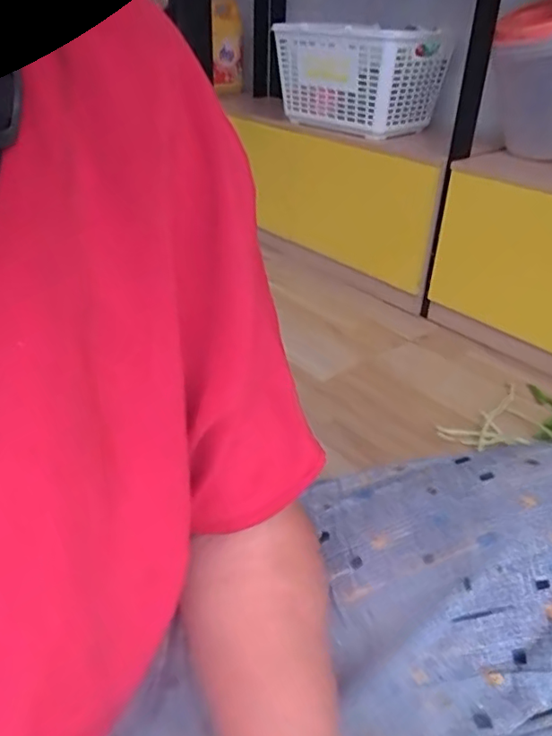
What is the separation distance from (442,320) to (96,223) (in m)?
1.27

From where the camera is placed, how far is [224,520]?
326mm

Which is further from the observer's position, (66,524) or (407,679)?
(407,679)

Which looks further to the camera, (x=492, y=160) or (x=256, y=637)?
(x=492, y=160)

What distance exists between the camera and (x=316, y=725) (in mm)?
276

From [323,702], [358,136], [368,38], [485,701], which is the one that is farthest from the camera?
[358,136]

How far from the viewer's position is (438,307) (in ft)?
4.52

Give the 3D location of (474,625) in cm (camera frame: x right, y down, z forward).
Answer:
(11.0, 14.2, 31.4)

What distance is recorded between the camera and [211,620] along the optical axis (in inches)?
12.54

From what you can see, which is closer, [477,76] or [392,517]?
[392,517]

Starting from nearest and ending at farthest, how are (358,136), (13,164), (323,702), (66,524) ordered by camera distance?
(13,164), (66,524), (323,702), (358,136)

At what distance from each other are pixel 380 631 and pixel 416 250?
1178 mm

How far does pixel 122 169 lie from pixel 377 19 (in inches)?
66.59

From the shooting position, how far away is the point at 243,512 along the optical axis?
0.32m

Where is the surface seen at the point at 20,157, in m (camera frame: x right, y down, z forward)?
(-0.080, -0.066, 0.177)

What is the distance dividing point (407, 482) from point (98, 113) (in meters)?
0.28

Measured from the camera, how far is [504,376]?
1.25 metres

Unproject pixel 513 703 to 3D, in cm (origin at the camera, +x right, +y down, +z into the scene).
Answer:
(12.8, 18.0, 30.5)

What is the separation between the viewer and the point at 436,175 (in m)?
1.30

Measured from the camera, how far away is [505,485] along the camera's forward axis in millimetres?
334

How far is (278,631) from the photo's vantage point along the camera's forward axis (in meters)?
0.30

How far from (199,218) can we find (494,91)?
50.88 inches

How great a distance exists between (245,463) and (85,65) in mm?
209
